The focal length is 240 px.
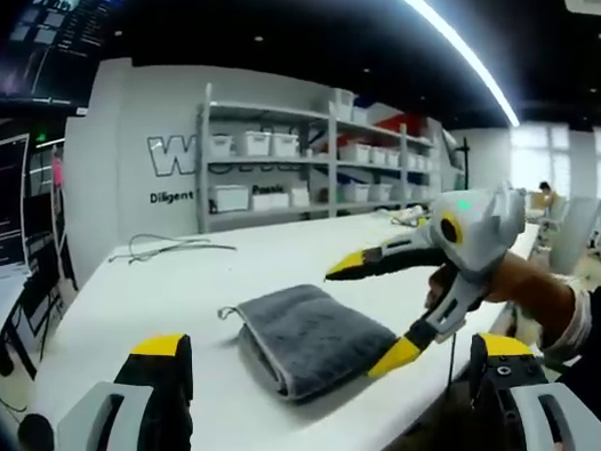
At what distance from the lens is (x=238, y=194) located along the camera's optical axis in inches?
101.69

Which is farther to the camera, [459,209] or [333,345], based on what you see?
[333,345]

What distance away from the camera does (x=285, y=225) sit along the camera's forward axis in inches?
53.27

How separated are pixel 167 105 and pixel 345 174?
2809mm

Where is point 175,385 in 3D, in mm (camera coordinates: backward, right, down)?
(-65, -48, 56)

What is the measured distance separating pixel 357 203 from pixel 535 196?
2.806 m

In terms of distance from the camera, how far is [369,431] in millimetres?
168

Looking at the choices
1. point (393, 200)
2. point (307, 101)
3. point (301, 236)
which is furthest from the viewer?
point (393, 200)

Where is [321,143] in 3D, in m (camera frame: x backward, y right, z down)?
(-3.442, 0.292, -1.218)

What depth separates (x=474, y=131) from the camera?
4502 millimetres

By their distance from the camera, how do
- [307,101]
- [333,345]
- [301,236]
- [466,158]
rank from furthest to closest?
[307,101] > [466,158] > [301,236] > [333,345]

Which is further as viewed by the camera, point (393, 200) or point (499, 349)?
point (393, 200)

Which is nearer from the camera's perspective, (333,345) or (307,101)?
(333,345)

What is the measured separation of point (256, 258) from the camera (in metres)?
0.768

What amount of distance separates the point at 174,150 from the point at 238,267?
2.398 meters

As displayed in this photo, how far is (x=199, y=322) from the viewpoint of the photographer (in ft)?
1.281

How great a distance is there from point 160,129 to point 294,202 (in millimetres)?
1888

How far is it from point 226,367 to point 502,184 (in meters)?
0.380

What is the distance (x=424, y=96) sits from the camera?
3.608 m

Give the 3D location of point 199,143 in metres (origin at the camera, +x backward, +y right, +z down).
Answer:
(-2.557, -1.202, -0.954)

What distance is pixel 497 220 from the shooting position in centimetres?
14.5

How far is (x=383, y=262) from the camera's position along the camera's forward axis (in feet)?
0.794

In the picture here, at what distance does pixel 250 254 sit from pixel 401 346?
2.305ft
